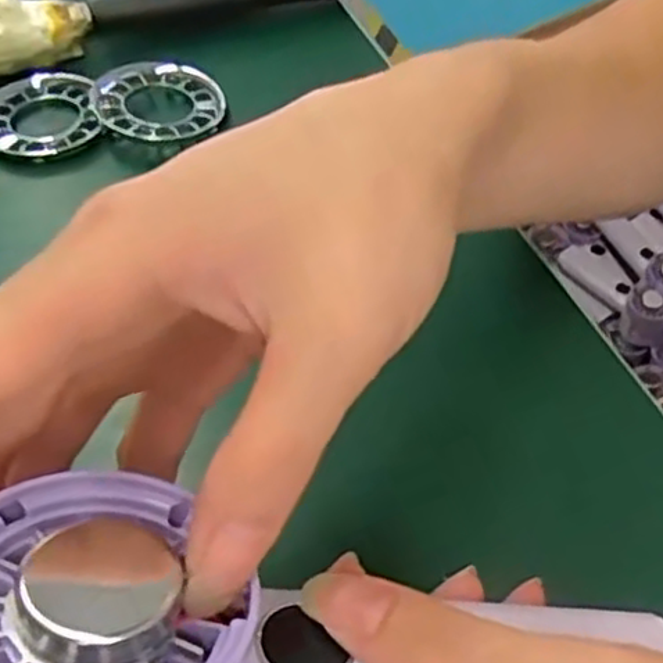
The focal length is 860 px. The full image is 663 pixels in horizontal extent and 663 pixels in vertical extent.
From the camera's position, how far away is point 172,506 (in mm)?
195

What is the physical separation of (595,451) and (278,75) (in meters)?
0.28

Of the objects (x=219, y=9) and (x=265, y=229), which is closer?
(x=265, y=229)

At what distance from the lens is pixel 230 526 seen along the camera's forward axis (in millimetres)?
174

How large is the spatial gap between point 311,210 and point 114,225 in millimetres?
39

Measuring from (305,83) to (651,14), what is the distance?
0.21m

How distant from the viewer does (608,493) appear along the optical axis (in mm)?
314

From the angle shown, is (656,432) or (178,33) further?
(178,33)

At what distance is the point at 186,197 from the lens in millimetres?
177

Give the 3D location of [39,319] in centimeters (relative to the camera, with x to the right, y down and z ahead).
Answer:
(-5.4, -0.2, 16.9)

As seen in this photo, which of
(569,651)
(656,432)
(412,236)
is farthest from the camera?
(656,432)

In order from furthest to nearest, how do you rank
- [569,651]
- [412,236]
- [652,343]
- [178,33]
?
[652,343] > [178,33] > [412,236] > [569,651]

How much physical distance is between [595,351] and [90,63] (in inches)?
11.56

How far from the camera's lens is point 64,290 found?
171 millimetres

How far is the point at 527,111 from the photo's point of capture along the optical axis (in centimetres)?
24.8

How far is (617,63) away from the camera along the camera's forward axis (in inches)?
11.52

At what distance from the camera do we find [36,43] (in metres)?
0.43

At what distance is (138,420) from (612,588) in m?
0.18

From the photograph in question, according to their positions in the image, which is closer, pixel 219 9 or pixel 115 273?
pixel 115 273

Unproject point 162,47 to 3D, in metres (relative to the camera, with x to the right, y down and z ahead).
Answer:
(-0.084, -0.143, 0.463)

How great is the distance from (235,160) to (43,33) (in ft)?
0.94

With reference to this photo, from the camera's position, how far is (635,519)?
307mm

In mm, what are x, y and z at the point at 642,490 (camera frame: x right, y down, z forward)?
(118, 60, 311)
